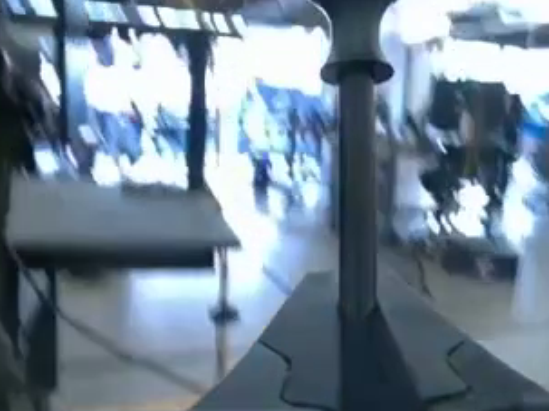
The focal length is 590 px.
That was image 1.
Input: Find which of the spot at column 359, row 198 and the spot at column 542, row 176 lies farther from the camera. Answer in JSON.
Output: {"answer": "spot at column 542, row 176"}
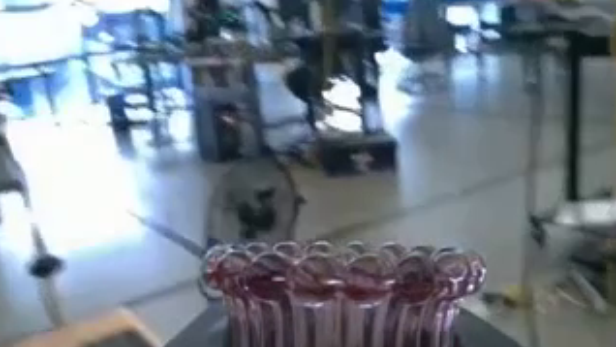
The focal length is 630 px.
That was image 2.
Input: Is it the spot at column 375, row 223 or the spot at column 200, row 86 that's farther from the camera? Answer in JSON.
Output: {"answer": "spot at column 200, row 86"}
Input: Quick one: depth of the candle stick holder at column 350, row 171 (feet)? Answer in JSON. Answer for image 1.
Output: {"answer_ft": 0.3}
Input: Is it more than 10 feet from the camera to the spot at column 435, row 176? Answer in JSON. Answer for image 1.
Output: {"answer": true}
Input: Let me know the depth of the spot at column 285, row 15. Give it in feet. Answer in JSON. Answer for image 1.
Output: {"answer_ft": 16.5}
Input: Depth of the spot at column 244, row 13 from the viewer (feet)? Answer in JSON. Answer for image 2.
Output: {"answer_ft": 16.5}
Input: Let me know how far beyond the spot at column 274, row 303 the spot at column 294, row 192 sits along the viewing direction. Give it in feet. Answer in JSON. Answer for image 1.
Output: {"answer_ft": 6.5}
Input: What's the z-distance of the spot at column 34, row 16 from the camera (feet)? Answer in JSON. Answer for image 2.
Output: {"answer_ft": 16.5}
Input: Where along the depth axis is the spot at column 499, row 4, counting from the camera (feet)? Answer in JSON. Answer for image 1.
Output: {"answer_ft": 15.4}
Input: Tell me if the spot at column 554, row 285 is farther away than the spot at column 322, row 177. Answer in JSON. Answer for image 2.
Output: {"answer": false}
